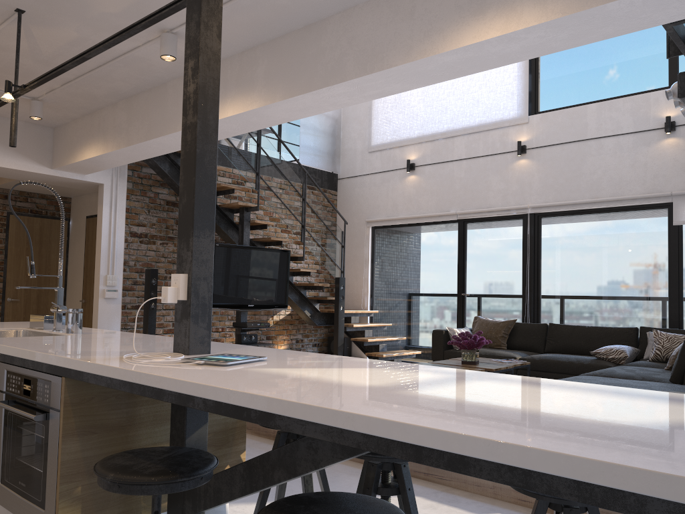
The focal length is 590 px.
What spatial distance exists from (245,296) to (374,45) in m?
4.21

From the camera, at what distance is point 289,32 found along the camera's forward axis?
154 inches

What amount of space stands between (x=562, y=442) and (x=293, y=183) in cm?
691

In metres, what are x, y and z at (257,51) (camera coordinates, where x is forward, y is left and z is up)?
(4.13, 0.59, 1.49)

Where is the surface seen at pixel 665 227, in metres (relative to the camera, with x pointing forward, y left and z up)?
(6.54, -3.56, 0.43)

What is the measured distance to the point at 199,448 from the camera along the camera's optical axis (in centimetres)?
218

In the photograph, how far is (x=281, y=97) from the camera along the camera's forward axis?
3.93m

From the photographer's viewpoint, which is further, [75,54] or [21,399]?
[75,54]

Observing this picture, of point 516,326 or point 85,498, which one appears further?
point 516,326

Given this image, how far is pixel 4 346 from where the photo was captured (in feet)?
7.77

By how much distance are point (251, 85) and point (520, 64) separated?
479cm

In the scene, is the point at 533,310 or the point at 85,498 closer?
the point at 85,498

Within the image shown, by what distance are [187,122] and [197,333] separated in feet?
2.59

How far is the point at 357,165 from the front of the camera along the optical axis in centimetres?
946

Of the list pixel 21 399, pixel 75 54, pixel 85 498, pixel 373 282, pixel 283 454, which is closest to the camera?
pixel 283 454

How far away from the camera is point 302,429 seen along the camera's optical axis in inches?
49.4

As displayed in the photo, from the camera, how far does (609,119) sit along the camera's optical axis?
692cm

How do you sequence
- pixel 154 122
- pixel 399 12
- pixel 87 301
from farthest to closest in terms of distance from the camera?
pixel 87 301
pixel 154 122
pixel 399 12

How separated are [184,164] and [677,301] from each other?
235 inches

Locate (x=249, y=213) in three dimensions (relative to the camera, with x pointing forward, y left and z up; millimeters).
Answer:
(7305, 1141, 644)

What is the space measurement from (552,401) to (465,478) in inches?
94.8

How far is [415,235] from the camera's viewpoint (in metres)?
8.74

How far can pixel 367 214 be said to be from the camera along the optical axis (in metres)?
9.27
